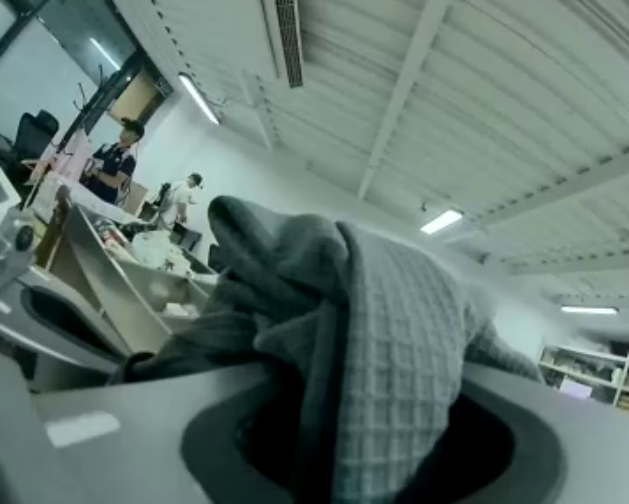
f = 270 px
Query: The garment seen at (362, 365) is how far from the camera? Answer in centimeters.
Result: approx. 7.0 cm
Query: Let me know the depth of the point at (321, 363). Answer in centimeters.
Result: approx. 7.9 cm
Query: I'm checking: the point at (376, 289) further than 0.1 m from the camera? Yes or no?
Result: no
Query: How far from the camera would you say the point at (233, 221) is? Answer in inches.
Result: approx. 4.1 in
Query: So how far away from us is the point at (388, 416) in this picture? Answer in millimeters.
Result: approx. 66 mm
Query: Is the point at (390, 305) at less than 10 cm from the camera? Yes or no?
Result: yes
